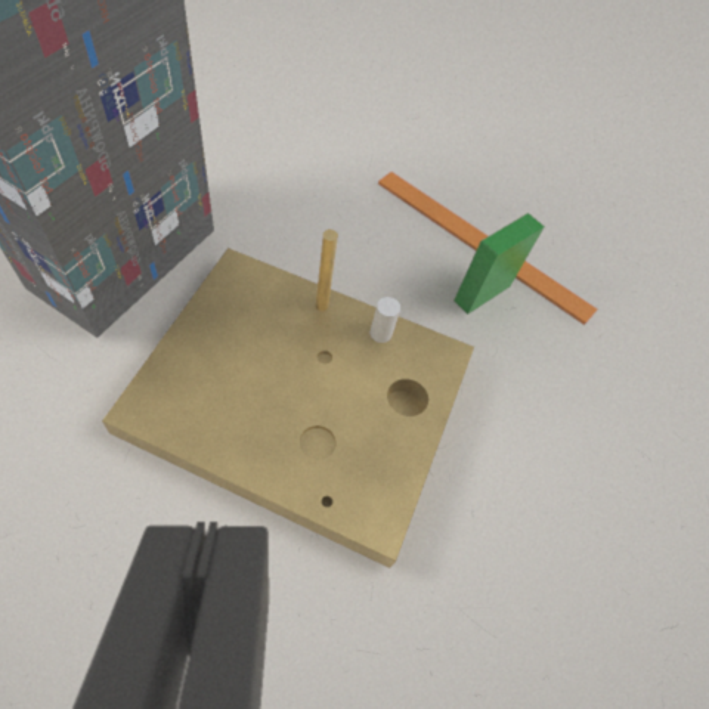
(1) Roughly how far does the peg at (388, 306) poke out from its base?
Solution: 3 cm
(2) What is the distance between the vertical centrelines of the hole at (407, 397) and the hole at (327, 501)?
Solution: 8 cm
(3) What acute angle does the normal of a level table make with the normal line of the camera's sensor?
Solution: 32 deg
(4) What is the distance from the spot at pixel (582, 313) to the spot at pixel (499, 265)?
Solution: 8 cm
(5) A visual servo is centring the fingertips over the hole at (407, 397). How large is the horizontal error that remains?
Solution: 15 cm
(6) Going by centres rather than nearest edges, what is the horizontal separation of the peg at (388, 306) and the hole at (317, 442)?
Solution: 8 cm
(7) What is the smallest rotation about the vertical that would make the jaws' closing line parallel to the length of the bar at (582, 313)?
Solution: 43 deg
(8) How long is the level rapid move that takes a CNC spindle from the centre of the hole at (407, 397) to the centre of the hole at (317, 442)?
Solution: 6 cm
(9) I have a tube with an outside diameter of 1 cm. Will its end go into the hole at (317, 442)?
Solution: yes
